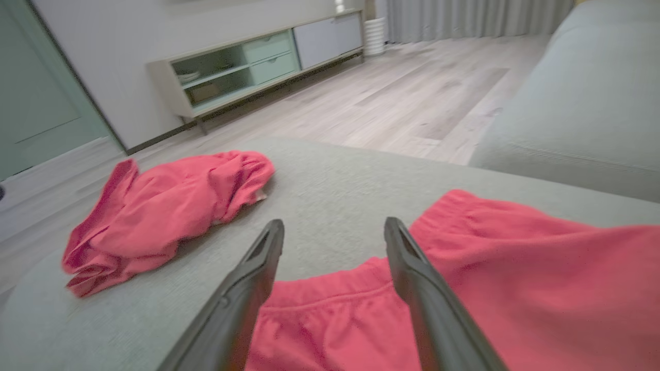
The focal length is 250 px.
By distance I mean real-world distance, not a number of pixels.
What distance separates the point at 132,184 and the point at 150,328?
0.656 feet

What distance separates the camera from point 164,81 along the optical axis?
164.2 cm

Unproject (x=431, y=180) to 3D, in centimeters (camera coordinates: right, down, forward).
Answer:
(11.6, -2.9, 29.0)

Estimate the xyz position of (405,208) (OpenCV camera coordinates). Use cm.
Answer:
(7.4, 0.2, 25.1)

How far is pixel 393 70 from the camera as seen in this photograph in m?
2.259

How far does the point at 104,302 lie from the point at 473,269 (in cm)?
32.0

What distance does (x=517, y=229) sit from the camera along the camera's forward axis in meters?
0.127

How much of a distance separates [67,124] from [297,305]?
318.6cm

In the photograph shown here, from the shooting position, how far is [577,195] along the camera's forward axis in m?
0.235

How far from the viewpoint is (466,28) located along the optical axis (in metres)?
2.818

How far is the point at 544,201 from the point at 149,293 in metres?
0.379

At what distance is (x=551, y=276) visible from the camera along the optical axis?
0.365ft

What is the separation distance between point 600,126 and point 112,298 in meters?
0.650

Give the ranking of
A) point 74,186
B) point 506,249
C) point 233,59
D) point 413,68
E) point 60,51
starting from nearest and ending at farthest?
point 506,249
point 60,51
point 74,186
point 233,59
point 413,68

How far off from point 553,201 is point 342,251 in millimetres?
202

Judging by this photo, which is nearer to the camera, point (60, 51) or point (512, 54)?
point (60, 51)

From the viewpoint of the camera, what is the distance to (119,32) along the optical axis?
59.81 inches

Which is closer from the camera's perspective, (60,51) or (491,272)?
(491,272)

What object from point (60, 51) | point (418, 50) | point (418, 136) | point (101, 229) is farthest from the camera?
point (418, 50)

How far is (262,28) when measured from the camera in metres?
2.163

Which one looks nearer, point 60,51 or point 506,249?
point 506,249

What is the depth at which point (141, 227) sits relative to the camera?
24.8 cm

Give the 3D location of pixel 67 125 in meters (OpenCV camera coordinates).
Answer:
(-2.349, -0.716, 2.164)
